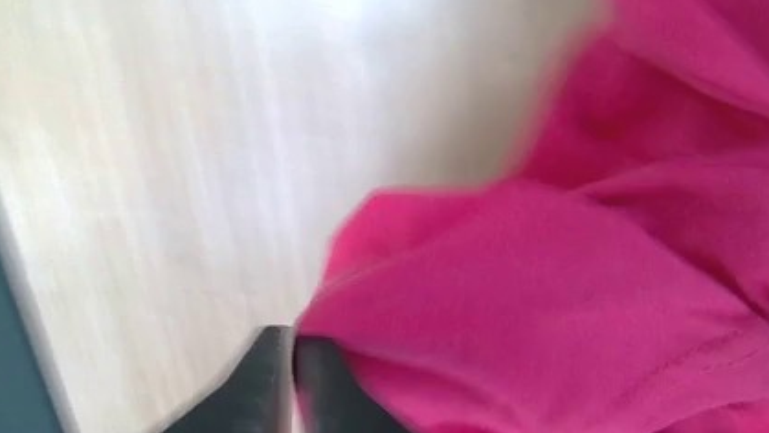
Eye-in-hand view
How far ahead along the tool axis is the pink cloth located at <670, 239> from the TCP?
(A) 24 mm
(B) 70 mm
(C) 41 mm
C

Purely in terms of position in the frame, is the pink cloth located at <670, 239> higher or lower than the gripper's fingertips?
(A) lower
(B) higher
B

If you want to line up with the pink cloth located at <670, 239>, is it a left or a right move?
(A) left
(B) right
B

